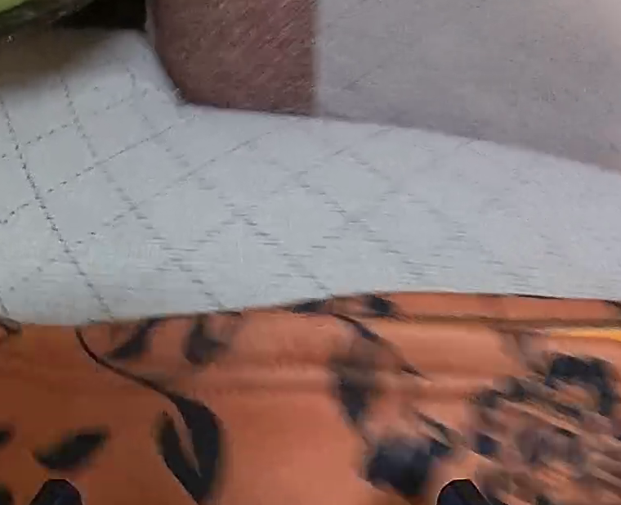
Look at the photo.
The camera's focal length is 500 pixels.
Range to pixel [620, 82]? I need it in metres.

Approximately 0.242 metres.

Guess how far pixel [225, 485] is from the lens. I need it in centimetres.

Maybe 10.9 centimetres.

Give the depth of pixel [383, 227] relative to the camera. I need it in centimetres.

I'd estimate 20.1 centimetres.

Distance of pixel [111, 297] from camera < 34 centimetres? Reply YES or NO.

YES

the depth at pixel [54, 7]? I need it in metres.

Maybe 0.266 metres.

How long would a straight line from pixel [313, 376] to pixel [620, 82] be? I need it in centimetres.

Roughly 25.5 centimetres.

